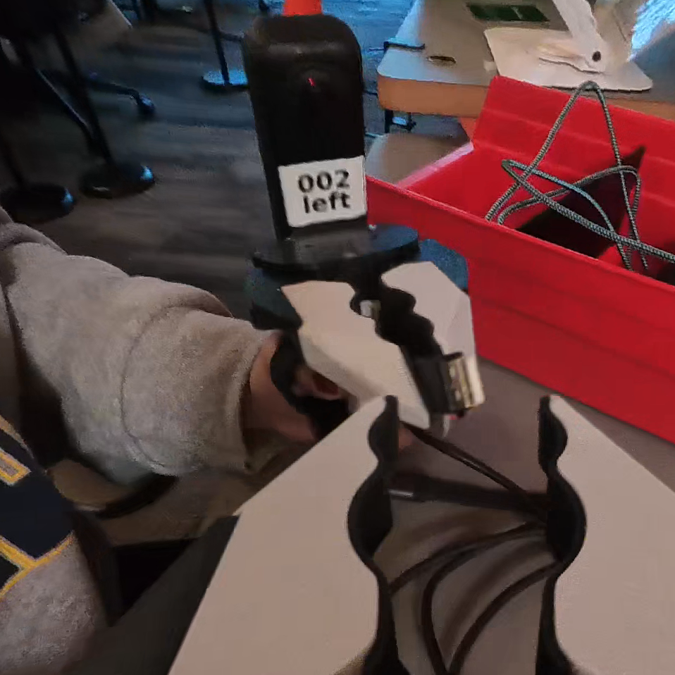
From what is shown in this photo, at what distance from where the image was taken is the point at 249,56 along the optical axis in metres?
0.252

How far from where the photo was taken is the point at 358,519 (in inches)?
3.71

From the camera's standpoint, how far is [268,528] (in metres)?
0.093

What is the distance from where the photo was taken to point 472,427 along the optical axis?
1.070 ft

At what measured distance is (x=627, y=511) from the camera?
82 mm

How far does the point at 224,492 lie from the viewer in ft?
1.022

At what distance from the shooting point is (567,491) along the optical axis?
90 mm

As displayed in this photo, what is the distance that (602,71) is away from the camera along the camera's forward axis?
2.125ft

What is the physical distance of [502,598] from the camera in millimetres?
231

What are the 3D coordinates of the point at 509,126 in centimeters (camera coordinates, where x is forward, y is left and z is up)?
(49.2, -14.8, 16.7)
